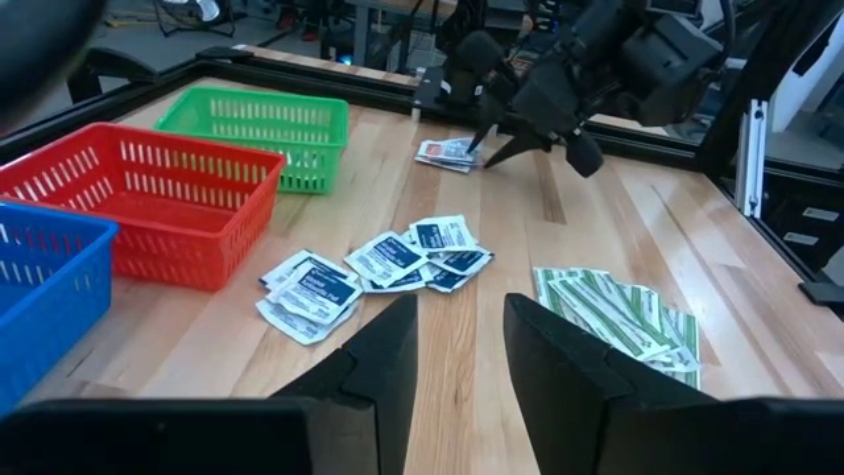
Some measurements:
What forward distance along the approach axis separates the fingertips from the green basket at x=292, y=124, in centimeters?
Approx. 36.9 cm.
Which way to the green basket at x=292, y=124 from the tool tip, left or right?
Left!
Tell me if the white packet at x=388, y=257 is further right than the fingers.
No.
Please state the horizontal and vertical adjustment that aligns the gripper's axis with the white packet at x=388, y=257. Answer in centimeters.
It's 3.9 cm left and 7.0 cm down in the gripper's frame.
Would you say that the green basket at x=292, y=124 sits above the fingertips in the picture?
Yes.
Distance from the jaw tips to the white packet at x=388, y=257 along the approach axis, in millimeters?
The white packet at x=388, y=257: 211 mm.
